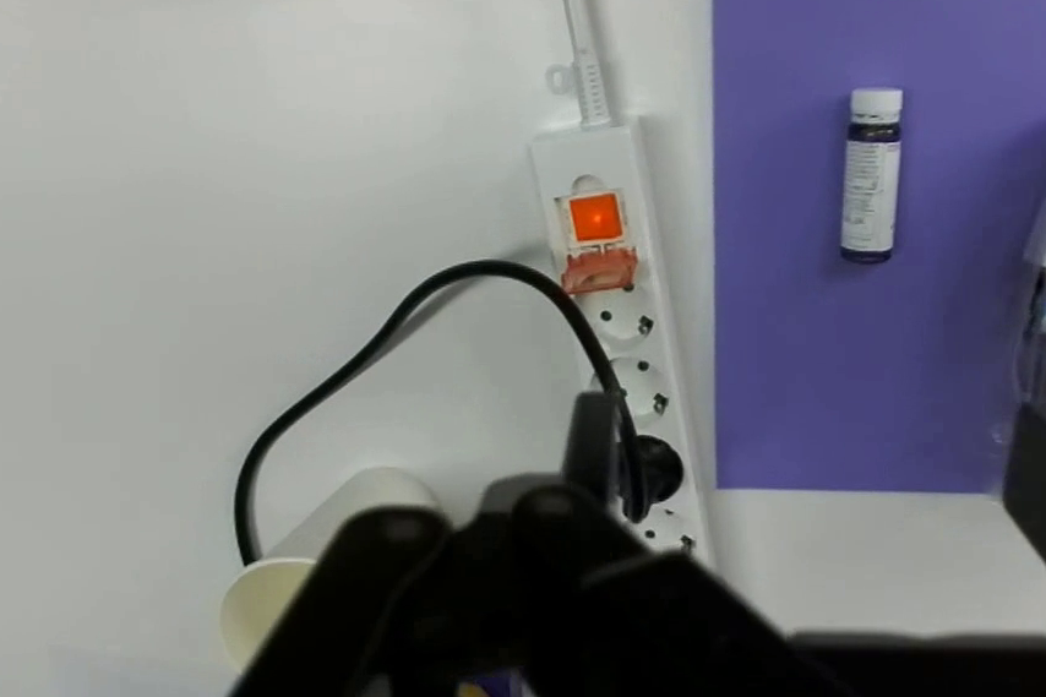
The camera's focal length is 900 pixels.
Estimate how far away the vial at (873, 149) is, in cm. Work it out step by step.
Physical size ≈ 7.9 cm
Opposite edges: (866, 263), (878, 88)
Apparent size = √((878 - 866)² + (263 - 88)²) = 175 px
Distance = focal length · physical size / apparent size = 900 · 7.9 / 175 = 40.6 cm
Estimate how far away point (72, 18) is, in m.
0.43
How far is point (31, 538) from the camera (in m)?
0.55
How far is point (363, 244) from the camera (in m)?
0.46
